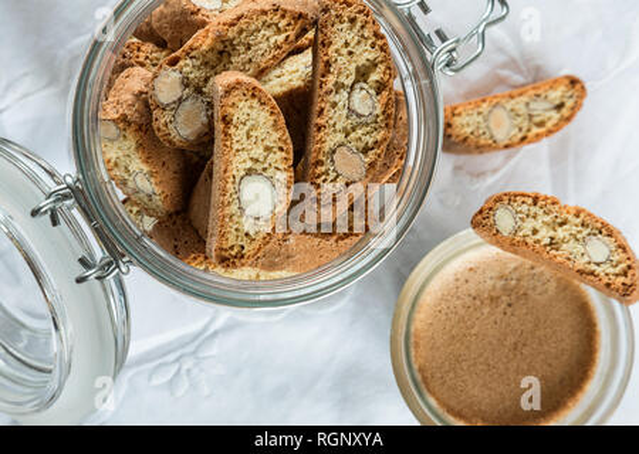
**What's the z-distance of the glass jar at (592, 395) from the camera? (in cm)**
31.4 cm.

**Judging from the image, how far is the coffee with crema at (503, 341) from the glass jar at (592, 395)? (in cm)**
3.3 cm.

**How far is the coffee with crema from me, looking through this camera? (in cm)**
31.4 cm.

